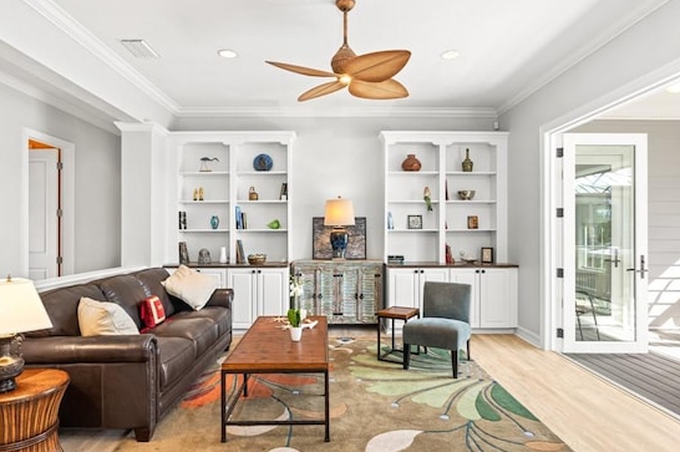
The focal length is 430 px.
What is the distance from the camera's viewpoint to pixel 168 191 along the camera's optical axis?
570cm

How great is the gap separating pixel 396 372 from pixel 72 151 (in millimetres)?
4750

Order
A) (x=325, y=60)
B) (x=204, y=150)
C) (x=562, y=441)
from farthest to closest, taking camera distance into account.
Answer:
1. (x=204, y=150)
2. (x=325, y=60)
3. (x=562, y=441)

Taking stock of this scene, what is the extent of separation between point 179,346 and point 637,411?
3.38 meters

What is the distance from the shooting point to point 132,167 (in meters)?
5.26

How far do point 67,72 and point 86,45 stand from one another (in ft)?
1.11

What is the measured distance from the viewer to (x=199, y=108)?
5851mm

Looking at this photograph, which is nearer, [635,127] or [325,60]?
[325,60]

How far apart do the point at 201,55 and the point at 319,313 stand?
3.22 meters

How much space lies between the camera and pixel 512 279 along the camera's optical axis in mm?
5303

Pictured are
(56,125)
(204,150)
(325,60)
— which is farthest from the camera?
(204,150)

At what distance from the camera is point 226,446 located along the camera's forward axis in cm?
260

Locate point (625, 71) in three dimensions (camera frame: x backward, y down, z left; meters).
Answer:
(-3.29, -1.21, -2.25)

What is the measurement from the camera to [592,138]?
454 centimetres

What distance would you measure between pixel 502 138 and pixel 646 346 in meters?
2.94

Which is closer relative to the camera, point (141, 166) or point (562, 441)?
point (562, 441)

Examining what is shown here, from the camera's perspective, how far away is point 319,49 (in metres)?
3.96

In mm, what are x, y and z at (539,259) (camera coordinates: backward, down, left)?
(-4677, 377, -2231)

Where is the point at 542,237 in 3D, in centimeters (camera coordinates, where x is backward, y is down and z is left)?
(-459, 12, -222)

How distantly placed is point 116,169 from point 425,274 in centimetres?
434

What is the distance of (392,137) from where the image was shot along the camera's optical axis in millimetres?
5596

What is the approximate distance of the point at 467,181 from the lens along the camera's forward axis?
231 inches
